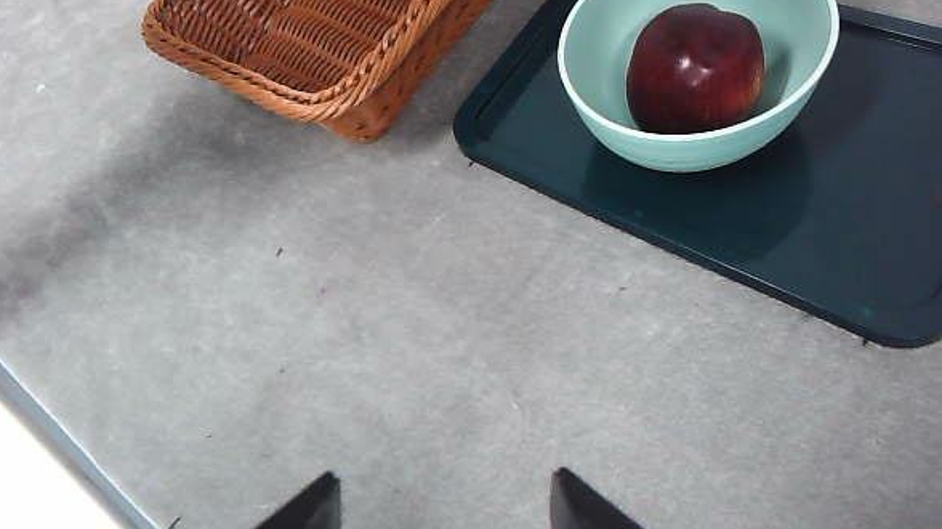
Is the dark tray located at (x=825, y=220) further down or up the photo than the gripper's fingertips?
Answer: up
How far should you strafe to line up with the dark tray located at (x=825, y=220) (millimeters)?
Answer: right by 174
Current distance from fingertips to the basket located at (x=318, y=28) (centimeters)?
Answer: 44
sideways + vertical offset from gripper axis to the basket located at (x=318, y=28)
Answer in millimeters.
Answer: left by 83 / up by 80
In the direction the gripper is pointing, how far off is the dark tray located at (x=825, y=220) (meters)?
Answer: 0.22
